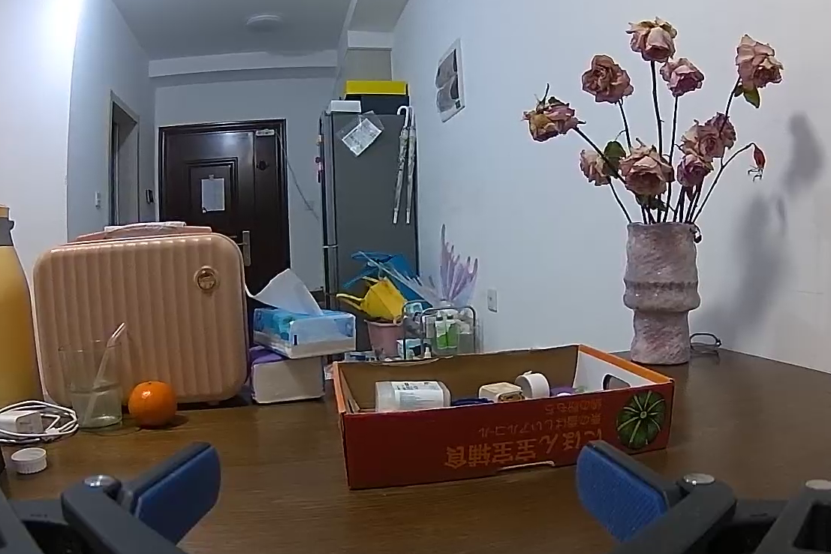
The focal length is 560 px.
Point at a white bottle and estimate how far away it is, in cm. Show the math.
Location: (411, 395)
Endpoints: (375, 397), (449, 394)
Size in the image = √((449 − 375)² + (397 − 394)²) = 74 px
Physical size ≈ 8.2 cm
Distance from the camera = focal length × physical size ÷ size in the image = 560 × 8.2 ÷ 74 = 62.1 cm
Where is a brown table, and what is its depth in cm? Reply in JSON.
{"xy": [284, 514], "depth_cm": 42.1}
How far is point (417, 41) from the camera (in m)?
3.05
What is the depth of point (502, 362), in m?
0.69
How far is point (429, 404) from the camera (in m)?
0.62
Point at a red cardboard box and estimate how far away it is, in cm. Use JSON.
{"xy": [501, 439], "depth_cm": 47.3}
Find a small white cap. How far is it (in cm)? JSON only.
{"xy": [28, 462], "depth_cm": 46.5}
